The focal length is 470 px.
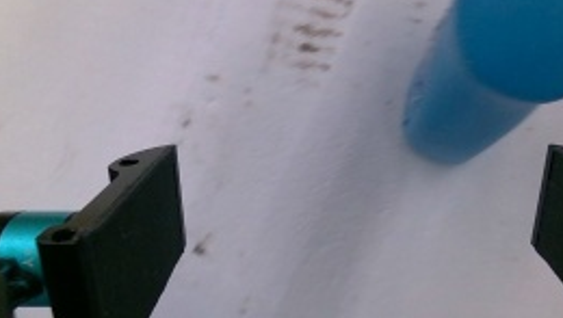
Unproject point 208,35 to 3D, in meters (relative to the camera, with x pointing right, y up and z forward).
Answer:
(-0.045, 0.077, 0.298)

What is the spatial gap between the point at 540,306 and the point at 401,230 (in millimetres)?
84

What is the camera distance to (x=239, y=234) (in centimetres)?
27.5

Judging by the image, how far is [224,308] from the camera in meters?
0.270

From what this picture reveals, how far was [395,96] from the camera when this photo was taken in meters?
0.273

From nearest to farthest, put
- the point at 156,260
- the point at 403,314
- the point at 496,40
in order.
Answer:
the point at 156,260
the point at 496,40
the point at 403,314

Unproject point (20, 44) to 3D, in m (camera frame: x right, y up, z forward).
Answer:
(-0.169, 0.075, 0.319)

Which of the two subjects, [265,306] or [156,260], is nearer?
[156,260]

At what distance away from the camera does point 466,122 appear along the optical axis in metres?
0.175

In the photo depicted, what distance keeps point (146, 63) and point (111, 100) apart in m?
0.031

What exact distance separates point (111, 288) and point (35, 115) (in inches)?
10.58

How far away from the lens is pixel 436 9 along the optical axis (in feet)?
0.910

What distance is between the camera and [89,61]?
12.14 inches

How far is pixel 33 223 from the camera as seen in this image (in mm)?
82

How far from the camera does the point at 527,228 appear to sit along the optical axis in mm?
250

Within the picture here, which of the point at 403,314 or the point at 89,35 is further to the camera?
the point at 89,35

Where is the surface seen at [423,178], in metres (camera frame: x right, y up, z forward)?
(0.081, -0.011, 0.263)

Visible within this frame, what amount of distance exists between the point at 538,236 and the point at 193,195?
8.15 inches

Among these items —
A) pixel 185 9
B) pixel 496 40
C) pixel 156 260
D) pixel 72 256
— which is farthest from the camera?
pixel 185 9

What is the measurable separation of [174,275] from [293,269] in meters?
0.070

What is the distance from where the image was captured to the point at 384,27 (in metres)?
0.281

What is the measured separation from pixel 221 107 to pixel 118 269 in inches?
8.50

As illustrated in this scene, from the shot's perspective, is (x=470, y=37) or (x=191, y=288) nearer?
(x=470, y=37)
